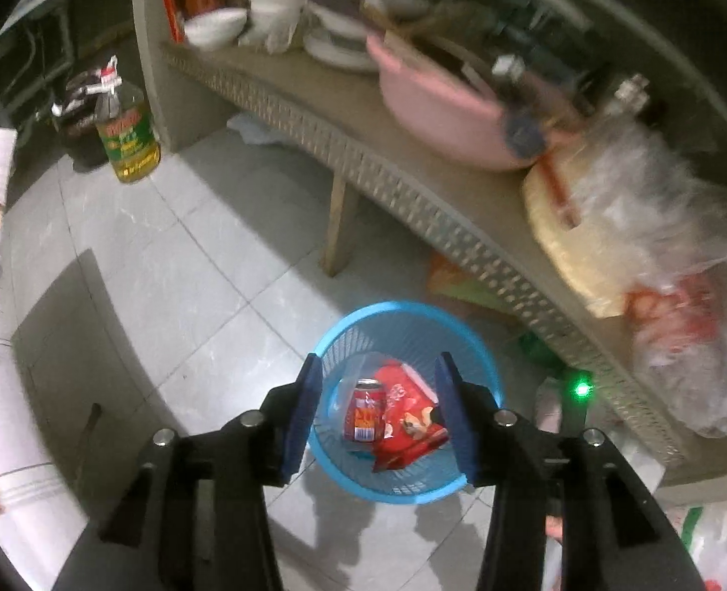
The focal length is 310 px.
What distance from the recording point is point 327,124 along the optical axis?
30.7cm

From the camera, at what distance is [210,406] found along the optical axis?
48.7 cm

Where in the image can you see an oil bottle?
(127,132)

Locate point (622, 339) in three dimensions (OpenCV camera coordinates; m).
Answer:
(0.273, 0.050, 0.239)

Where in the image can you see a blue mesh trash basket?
[484,367]

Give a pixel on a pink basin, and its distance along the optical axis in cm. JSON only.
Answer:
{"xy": [439, 112], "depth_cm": 24.2}

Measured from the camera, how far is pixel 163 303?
21.63 inches

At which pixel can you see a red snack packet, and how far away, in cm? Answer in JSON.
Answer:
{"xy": [412, 420], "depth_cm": 46.0}

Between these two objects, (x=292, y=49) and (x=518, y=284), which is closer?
(x=518, y=284)

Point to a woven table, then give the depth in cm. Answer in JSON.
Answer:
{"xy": [404, 187], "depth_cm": 29.7}

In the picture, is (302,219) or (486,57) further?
(302,219)

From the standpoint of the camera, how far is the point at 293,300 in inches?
23.66

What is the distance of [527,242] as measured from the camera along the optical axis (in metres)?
0.272

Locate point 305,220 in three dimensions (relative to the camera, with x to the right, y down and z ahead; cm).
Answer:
(-13.6, -17.3, 68.8)

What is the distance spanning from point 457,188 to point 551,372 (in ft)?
1.779

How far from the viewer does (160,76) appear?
49.3 cm

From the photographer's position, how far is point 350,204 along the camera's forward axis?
17.34 inches

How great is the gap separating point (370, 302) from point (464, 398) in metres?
0.535

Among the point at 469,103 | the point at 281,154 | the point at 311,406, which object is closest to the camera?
the point at 311,406

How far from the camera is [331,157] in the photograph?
337mm

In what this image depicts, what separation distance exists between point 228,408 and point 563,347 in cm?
52.7

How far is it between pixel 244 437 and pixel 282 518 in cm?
51.5

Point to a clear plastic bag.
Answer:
(679,278)
